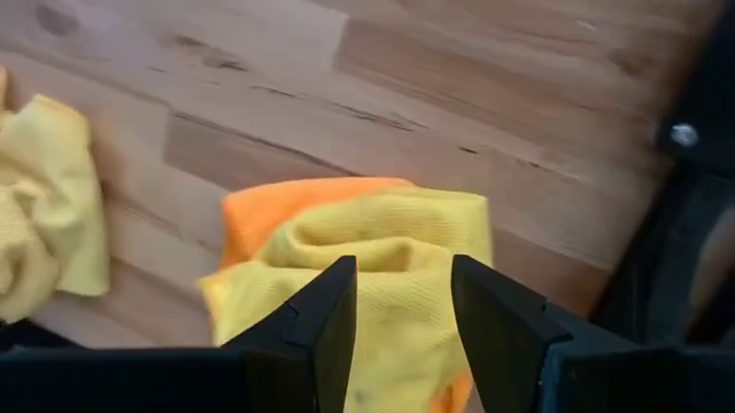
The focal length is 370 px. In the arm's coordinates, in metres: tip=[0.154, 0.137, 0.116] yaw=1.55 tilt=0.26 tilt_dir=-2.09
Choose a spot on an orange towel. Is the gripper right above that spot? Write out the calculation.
Orange towel: at (258, 207)
Going straight down, the gripper lands at: (435, 199)
Offset right in the image ≈ -0.111 m
Offset up in the image ≈ -0.011 m
Image right, in the arm's axes = (cos(yaw), sin(yaw)) = (cos(1.55), sin(1.55)) = (0.021, 1.000)
Image up, in the arm's axes = (-sin(yaw), cos(yaw)) = (-1.000, 0.021)
Move = offset right · image right + offset up · image up = -0.111 · (0.021, 1.000) + (-0.011) · (-1.000, 0.021) = (0.009, -0.111) m
Goal = tip + move = (0.154, 0.137) + (0.009, -0.111) = (0.163, 0.026) m
Length of the move = √(0.009² + (-0.111)²) = 0.111 m
Lined up (within 0.02 m)? 0.111 ≥ 0.02, so no
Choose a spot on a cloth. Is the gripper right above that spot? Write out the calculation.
Cloth: at (54, 258)
Going straight down, the gripper lands at: (435, 199)
Offset right in the image ≈ -0.266 m
Offset up in the image ≈ -0.055 m
Image right, in the arm's axes = (cos(yaw), sin(yaw)) = (cos(1.55), sin(1.55)) = (0.021, 1.000)
Image up, in the arm's axes = (-sin(yaw), cos(yaw)) = (-1.000, 0.021)
Move = offset right · image right + offset up · image up = -0.266 · (0.021, 1.000) + (-0.055) · (-1.000, 0.021) = (0.049, -0.267) m
Goal = tip + move = (0.154, 0.137) + (0.049, -0.267) = (0.203, -0.130) m
Length of the move = √(0.049² + (-0.267)²) = 0.271 m
Lined up (within 0.02 m)? 0.271 ≥ 0.02, so no
